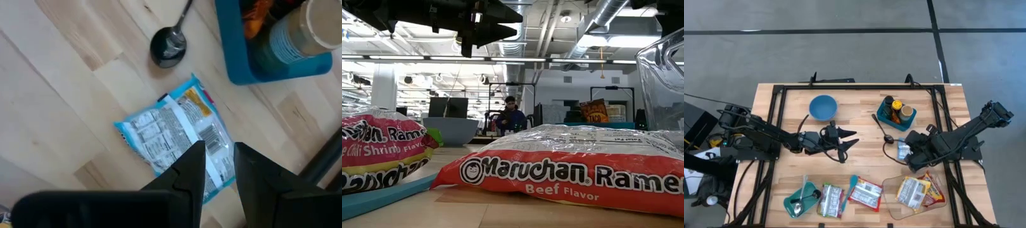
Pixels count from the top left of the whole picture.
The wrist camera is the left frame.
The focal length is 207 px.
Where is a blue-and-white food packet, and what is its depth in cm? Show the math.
Location: (175, 134)
Edge pixels: (153, 167), (223, 123)
Size in pixels = √((223 − 153)² + (167 − 123)²) = 83 px
Actual size ≈ 9.6 cm
Depth = focal length × actual size ÷ size in pixels = 207 × 9.6 ÷ 83 = 23.9 cm
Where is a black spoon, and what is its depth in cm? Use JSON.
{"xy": [168, 43], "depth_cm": 24.3}
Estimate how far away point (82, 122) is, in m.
0.24
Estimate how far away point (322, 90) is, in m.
0.35
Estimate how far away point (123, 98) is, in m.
0.25
